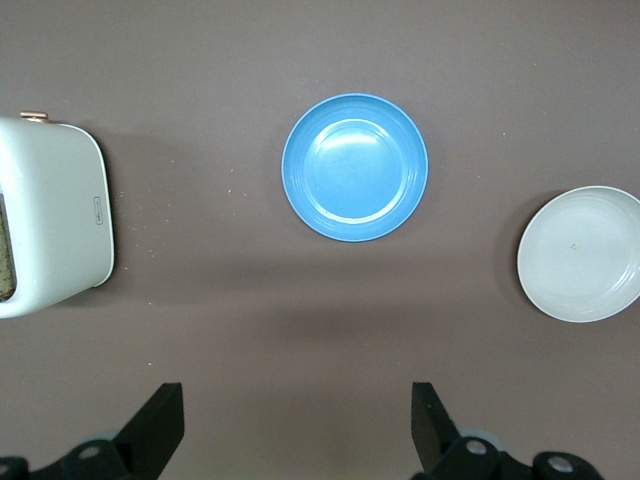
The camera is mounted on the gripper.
To slide the white toaster toward the centre of the photo, which side of it should I push, right or left?
=> Left
If you stood beside the camera facing the same way as the lens, which side is the white toaster on, left or right?
=> Left
